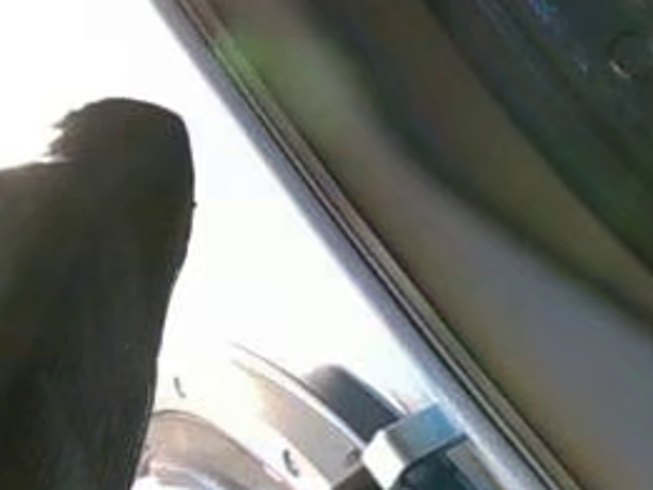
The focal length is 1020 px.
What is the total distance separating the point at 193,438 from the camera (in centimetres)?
43.4

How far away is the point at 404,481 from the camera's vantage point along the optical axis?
12.83 inches

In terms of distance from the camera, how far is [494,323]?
0.312 meters

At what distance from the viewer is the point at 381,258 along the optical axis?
0.304m

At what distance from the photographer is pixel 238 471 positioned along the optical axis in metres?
0.409

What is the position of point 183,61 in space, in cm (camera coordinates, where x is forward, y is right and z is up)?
(26.9, -3.7, 4.9)

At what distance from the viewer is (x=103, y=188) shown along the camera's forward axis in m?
0.078

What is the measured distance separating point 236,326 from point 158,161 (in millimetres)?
321

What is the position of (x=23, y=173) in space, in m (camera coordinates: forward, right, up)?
(0.077, -0.022, 0.005)

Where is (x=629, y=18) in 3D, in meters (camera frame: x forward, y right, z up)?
(0.467, 0.146, 0.109)

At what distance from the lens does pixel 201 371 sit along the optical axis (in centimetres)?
42.5

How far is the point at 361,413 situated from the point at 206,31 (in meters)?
0.145

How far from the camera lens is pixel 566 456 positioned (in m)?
0.300

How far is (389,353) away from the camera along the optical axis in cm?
31.7
